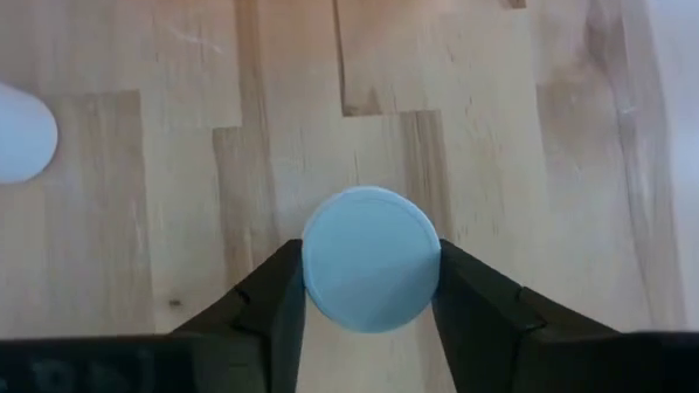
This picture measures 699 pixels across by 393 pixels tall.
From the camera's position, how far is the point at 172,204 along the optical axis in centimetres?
16.3

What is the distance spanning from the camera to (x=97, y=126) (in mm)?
163

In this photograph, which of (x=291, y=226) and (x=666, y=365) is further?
(x=291, y=226)

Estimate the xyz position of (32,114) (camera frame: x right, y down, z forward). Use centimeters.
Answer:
(-12.8, -3.3, 14.8)

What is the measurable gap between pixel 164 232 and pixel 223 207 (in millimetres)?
28

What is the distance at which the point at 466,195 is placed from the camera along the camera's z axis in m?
0.172

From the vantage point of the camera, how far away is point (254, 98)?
0.167 m

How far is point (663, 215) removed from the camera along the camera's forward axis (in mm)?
178

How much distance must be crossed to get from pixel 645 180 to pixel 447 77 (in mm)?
104

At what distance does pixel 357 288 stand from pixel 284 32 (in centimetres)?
12.3

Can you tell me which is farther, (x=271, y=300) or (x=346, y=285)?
(x=346, y=285)

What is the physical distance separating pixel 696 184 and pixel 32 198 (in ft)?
0.984

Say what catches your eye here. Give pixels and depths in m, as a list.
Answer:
- white bottle cap (369, 275): 0.101 m

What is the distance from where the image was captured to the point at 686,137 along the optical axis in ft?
0.592

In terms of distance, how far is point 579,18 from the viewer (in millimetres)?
179

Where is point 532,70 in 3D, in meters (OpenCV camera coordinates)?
(0.084, -0.058, 0.176)

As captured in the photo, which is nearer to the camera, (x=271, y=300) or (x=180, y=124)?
(x=271, y=300)

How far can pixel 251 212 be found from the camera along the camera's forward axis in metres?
0.165
